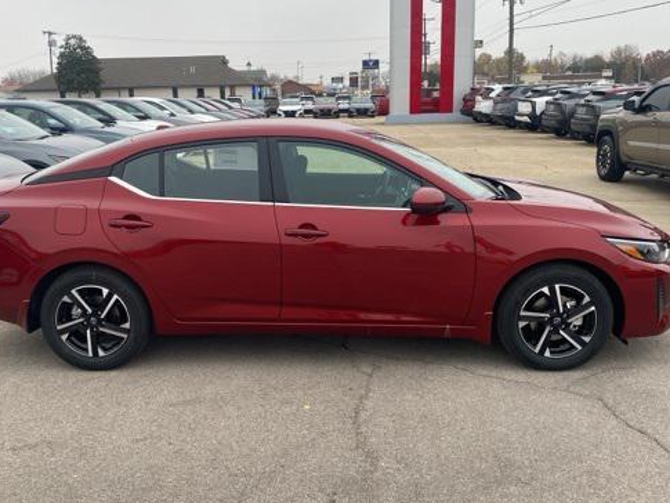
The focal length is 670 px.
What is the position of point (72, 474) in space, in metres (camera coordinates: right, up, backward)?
(-1.24, -1.06, -3.16)

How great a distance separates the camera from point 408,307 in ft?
13.6

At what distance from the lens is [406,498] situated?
299cm

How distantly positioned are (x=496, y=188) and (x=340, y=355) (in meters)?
1.62

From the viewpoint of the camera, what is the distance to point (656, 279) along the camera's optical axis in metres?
4.15

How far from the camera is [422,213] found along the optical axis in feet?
13.2

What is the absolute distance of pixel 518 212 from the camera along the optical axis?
4155mm

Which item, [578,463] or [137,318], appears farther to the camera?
[137,318]

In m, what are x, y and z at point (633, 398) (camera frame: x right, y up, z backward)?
(1.72, -0.85, -3.93)

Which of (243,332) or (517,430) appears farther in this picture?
(243,332)

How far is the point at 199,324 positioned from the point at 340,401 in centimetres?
105

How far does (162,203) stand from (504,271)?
84.5 inches

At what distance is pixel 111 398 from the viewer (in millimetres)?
3929

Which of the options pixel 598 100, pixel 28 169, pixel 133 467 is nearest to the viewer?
pixel 133 467

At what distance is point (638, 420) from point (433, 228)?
1.53 metres

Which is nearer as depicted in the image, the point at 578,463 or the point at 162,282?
the point at 578,463

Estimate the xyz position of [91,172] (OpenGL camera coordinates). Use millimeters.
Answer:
(-1562, 510, -4241)

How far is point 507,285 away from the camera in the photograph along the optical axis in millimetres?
4146

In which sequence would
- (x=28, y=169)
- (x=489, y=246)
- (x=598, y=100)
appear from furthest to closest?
(x=598, y=100) → (x=28, y=169) → (x=489, y=246)

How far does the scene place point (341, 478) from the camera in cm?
313

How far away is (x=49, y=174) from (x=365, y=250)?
2.15 metres

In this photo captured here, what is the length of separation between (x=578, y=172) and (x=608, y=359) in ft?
32.8

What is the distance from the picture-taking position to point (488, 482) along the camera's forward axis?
10.2 feet
